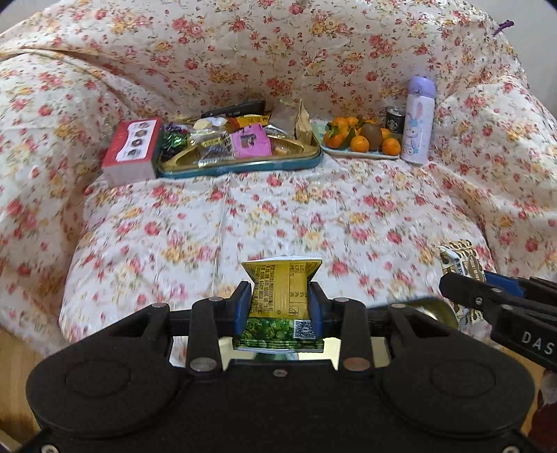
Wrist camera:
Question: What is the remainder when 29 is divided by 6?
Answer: The remainder is 5.

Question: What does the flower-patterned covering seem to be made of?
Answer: Fabric

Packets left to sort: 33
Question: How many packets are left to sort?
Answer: There are 33 packets left to sort.

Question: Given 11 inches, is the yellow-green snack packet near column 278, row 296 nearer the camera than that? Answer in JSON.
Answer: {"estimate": true}

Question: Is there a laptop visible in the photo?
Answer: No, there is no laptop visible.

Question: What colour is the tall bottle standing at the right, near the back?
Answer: Light purple

